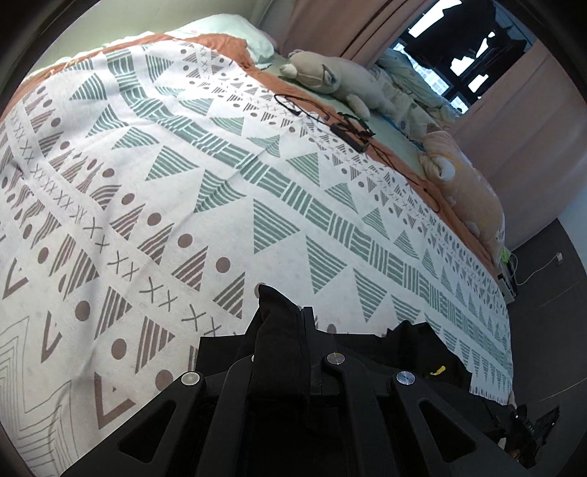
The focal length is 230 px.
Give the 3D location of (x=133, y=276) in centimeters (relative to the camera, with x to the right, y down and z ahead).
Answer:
(-13.7, 1.9, 15.5)

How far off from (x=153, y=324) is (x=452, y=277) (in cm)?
57.5

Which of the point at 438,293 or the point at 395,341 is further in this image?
the point at 438,293

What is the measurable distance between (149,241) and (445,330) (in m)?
0.47

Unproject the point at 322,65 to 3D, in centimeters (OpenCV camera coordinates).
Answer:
(10.0, -65.7, 57.4)

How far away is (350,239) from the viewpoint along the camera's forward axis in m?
0.32

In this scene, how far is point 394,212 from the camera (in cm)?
43.1

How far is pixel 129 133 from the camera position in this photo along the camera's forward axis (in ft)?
0.71

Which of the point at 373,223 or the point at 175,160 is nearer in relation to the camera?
the point at 175,160

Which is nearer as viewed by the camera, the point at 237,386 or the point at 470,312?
the point at 237,386

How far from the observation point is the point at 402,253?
36.9 cm

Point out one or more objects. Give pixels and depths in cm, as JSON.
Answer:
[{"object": "black garment", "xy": [275, 330], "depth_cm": 9.9}, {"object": "patterned bedspread", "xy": [219, 183], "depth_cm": 25.4}, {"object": "orange plush pillow", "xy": [466, 183], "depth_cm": 65.5}, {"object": "grey plush toy", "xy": [330, 73], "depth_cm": 58.9}]

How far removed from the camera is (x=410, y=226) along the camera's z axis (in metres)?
0.44

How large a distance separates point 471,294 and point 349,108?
78.7 cm

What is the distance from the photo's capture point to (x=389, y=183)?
18.70 inches

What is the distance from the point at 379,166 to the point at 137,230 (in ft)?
1.70

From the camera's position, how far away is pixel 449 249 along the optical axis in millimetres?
499

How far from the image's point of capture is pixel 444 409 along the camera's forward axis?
0.152ft
